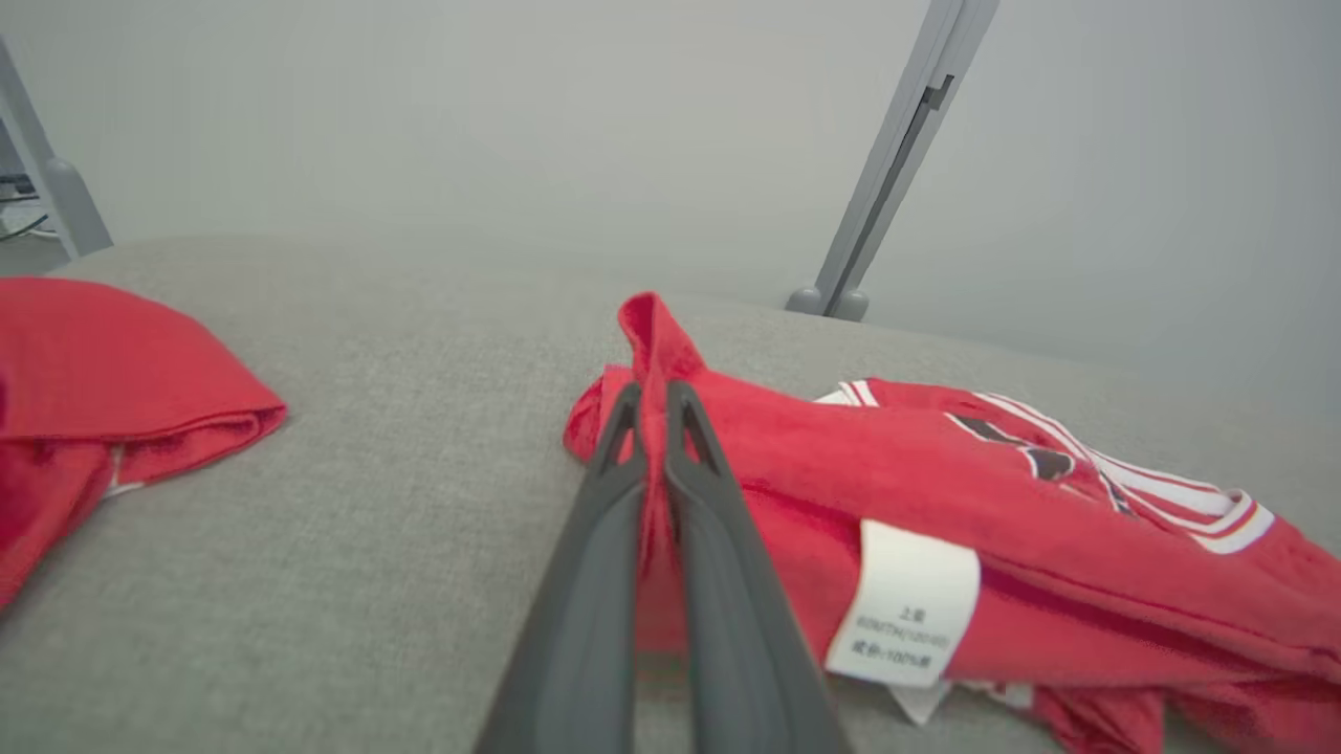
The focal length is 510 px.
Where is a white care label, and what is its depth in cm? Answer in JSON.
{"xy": [905, 624], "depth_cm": 13.2}
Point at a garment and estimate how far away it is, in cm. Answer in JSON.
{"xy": [947, 462], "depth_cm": 15.3}
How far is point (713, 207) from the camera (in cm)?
60.1
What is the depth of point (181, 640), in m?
0.144
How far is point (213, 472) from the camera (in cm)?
18.7
